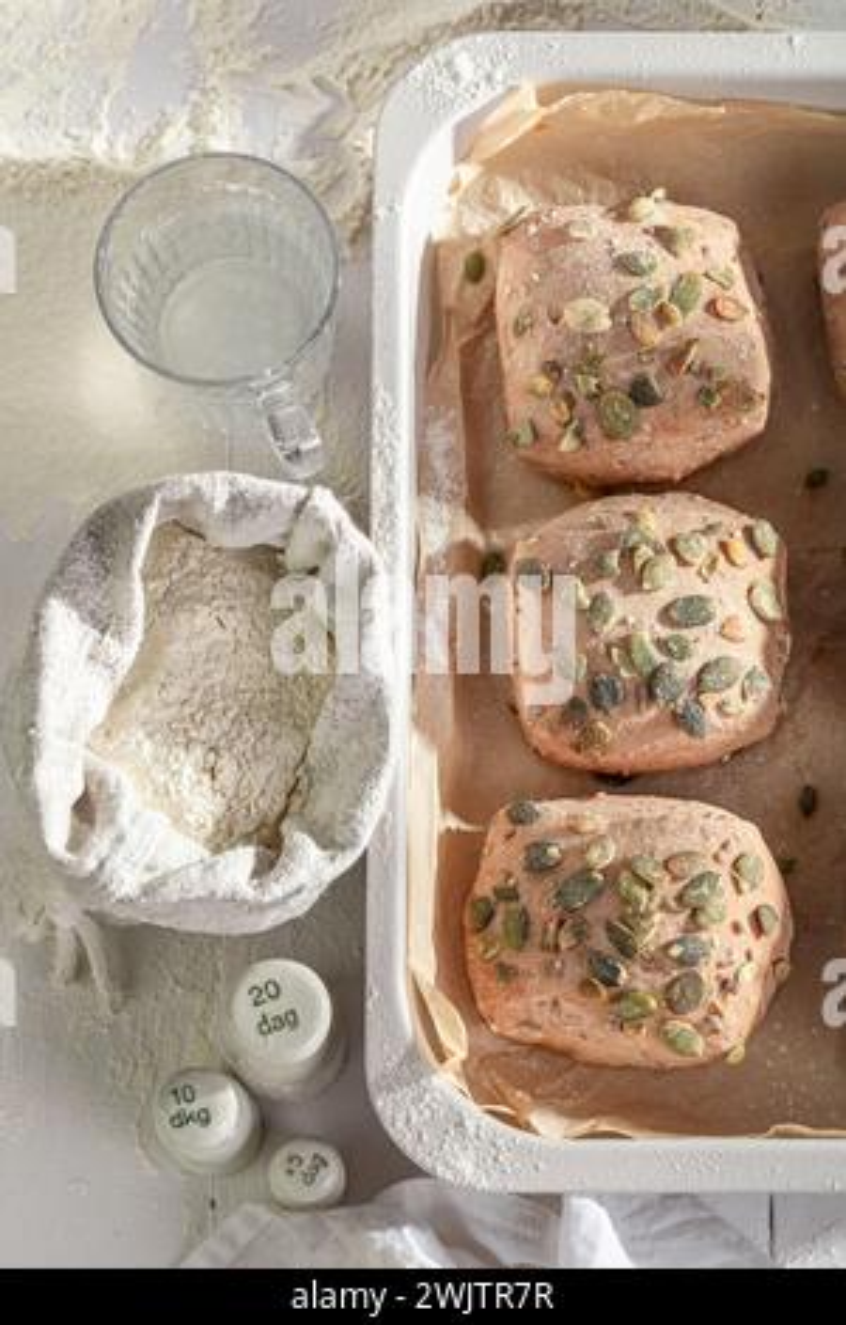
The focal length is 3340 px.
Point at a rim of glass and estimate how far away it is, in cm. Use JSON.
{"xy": [187, 164], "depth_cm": 107.2}
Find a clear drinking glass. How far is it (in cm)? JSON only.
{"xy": [229, 294], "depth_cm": 108.8}
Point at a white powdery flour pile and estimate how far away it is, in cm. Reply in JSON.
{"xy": [212, 697], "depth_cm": 101.4}
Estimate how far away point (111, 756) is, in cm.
100.4
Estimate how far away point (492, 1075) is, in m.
1.037
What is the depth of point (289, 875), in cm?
98.5
